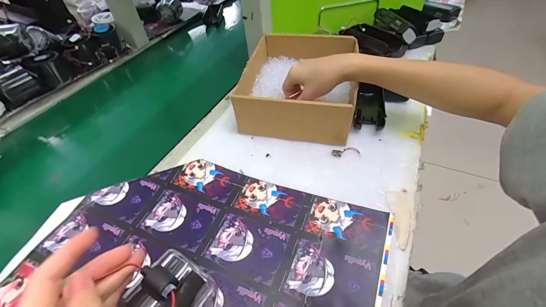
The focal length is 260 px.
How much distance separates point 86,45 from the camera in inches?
22.82

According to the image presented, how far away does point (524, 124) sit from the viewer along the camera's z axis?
262 mm

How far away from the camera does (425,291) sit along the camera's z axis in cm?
39.5

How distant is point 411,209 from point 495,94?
16.5 centimetres

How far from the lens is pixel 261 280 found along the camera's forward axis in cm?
26.7

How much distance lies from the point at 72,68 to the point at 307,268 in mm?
624

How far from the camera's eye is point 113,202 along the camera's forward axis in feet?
1.098

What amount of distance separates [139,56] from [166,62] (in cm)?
11.0

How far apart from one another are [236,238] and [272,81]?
0.951 ft

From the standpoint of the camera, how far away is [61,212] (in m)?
0.332

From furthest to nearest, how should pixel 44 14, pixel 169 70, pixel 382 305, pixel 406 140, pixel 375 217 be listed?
pixel 169 70
pixel 44 14
pixel 406 140
pixel 375 217
pixel 382 305

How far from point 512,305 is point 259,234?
227 mm

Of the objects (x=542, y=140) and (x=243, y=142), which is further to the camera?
(x=243, y=142)

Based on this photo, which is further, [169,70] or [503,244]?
[503,244]

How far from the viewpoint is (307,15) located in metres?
0.595

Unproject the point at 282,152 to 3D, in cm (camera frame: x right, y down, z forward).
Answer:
(1.3, -0.2, 38.0)

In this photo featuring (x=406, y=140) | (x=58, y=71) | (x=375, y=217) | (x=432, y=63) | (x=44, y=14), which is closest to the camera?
(x=375, y=217)

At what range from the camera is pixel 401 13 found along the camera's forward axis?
53.3 cm

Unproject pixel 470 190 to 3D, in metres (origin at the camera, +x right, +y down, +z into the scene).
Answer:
(0.840, 0.159, 1.121)

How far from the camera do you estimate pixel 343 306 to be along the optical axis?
0.242 meters

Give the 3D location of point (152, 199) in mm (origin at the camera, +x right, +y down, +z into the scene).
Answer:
(-154, 58, 336)

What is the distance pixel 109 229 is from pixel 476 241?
1.326 metres

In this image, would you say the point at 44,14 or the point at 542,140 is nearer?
the point at 542,140
